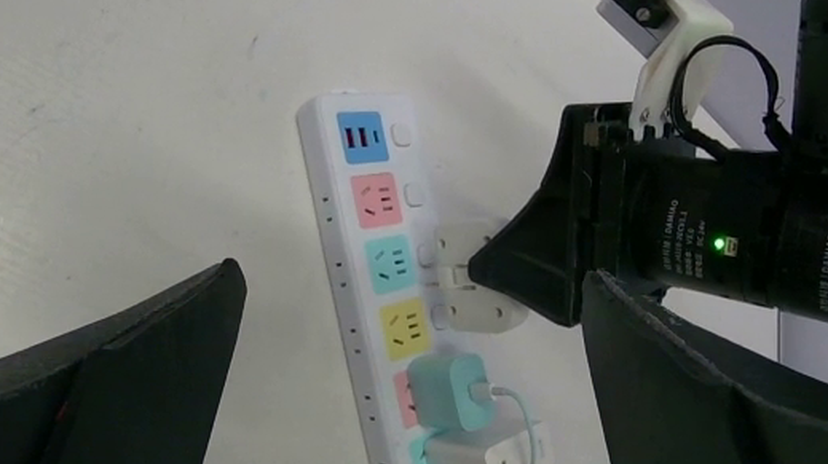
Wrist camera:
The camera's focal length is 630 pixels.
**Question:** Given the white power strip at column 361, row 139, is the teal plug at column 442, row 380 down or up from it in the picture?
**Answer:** Down

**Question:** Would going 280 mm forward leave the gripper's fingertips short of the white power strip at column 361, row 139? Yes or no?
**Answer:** No

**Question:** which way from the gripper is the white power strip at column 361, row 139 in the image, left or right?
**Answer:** Left

